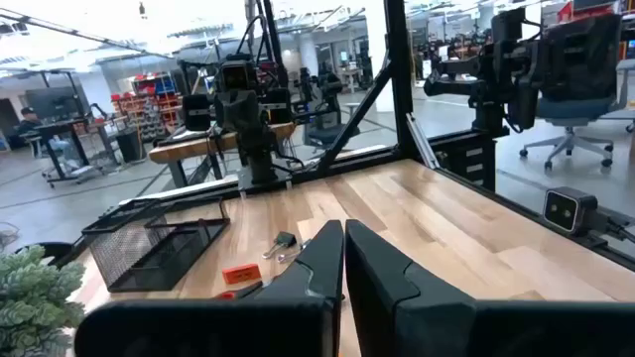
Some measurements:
Please give distance of point [39, 272] from point [490, 171].
A) 0.91 meters B) 1.81 meters C) 1.28 meters
A
Please give distance of point [27, 34] from point [126, 120].
A) 1.50 meters B) 2.33 meters
A
Please give distance of point [100, 61] from point [130, 43].
A) 0.78 meters B) 0.51 meters
B
Which is closer to the camera if you compare point [490, 171] and point [27, 34]?
A) point [490, 171] B) point [27, 34]
A
Tell me which of point [100, 61] and point [370, 185] sits nearer to the lens.
A) point [100, 61] B) point [370, 185]
B
What's the depth to point [126, 120]?
A) 2.15 meters B) 4.68 meters
B
Point [130, 43] closer than point [39, 272]?
A) Yes B) No
B
